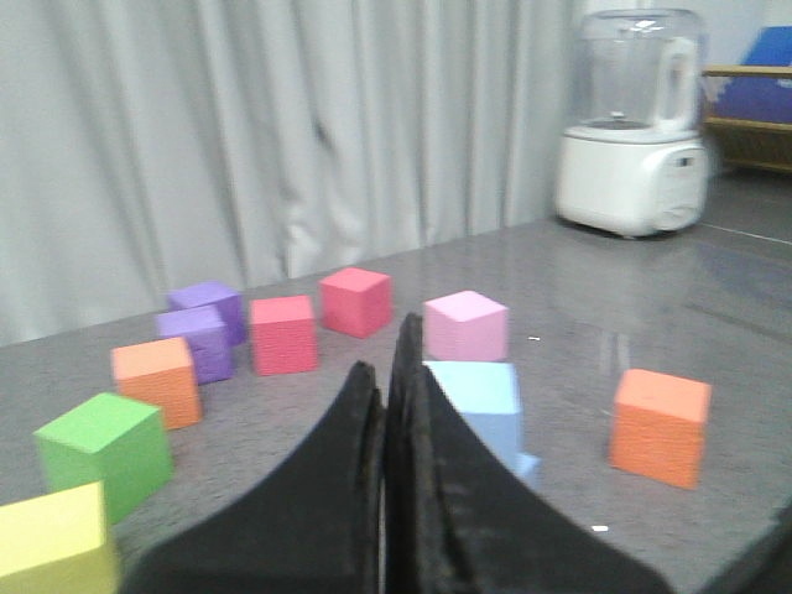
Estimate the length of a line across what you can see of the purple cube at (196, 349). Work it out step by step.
True span ≈ 7.6 cm
Edges: (188, 310), (203, 383)
Span in the image = sqrt((203 - 188)^2 + (383 - 310)^2) = 75 px
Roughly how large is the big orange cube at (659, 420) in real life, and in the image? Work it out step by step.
True span ≈ 8.2 cm
Edges: (649, 477), (668, 375)
Span in the image = sqrt((668 - 649)^2 + (477 - 375)^2) = 104 px
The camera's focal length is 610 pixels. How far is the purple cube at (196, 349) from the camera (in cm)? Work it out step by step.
Distance = focal length * true span / span in the image = 610 * 7.6 / 75 = 61.8 cm
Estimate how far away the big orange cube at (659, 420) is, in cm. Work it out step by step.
Distance = focal length * true span / span in the image = 610 * 8.2 / 104 = 48.1 cm
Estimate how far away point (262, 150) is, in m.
0.828
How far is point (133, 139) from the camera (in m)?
0.709
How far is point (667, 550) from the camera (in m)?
0.406
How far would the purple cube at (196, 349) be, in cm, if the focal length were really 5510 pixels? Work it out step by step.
Distance = focal length * true span / span in the image = 5510 * 7.6 / 75 = 558.3 cm
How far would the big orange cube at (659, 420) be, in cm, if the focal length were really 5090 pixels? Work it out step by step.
Distance = focal length * true span / span in the image = 5090 * 8.2 / 104 = 401.3 cm
